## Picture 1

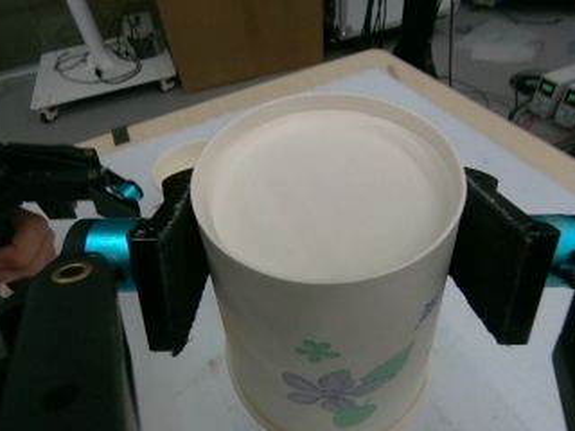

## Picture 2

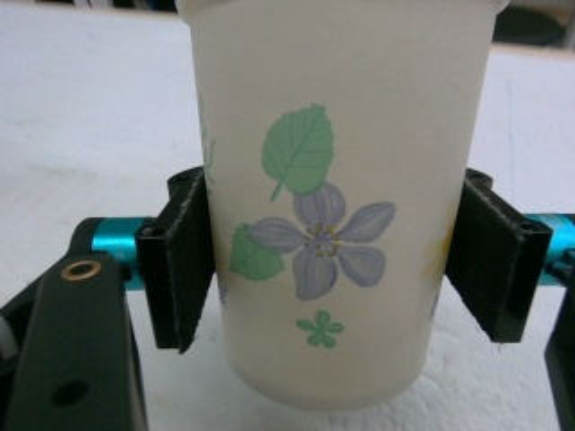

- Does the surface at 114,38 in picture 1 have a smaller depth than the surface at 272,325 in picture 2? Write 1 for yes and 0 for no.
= 0
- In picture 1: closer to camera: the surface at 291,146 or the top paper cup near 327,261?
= top paper cup near 327,261
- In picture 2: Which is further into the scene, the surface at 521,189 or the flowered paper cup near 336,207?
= surface at 521,189
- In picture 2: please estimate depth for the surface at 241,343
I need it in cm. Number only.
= 8.1
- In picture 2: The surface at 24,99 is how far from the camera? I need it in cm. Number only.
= 28.8
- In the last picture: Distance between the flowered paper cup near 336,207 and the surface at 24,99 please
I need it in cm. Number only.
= 31.4
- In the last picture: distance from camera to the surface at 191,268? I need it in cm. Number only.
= 7.5
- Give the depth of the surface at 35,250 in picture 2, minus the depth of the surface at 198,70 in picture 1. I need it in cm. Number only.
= -169.8
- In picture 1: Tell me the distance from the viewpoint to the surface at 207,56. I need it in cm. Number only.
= 183.4
